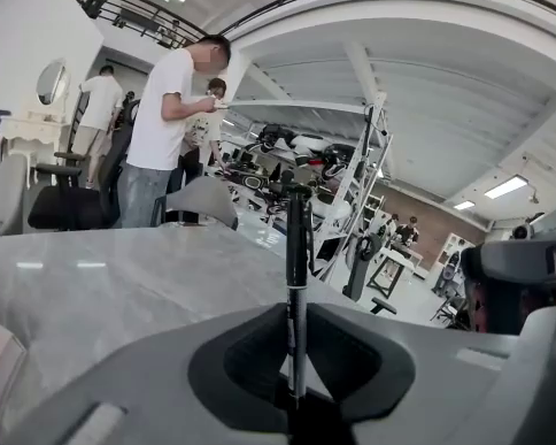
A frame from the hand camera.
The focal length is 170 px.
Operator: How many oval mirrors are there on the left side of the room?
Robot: Just one
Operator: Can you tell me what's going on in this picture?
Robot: A gripper holds a dark pen or marker upright near a grey marbled tabletop, while several people stand in a bright, cluttered workshop-like room behind it.
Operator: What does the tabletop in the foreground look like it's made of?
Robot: It seems to be made of grey marble or a marble-look stone.
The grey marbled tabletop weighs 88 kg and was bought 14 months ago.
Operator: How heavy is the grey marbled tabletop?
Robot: It weighs 88 kg.
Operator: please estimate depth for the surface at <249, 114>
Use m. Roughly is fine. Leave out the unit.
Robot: 2.1
